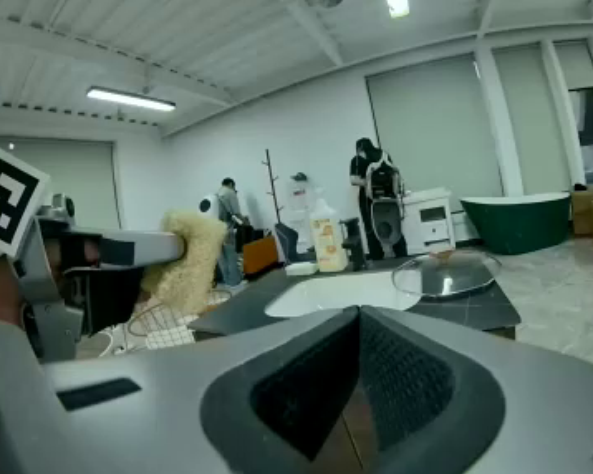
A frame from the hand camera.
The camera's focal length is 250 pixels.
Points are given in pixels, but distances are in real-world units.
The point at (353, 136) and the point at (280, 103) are 1.3 meters apart.
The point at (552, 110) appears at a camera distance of 1.9 meters.
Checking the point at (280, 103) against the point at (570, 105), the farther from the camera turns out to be the point at (280, 103).
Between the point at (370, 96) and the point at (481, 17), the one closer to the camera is the point at (481, 17).
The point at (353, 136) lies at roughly 3.1 meters from the camera.
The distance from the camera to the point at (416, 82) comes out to 2.7 meters.
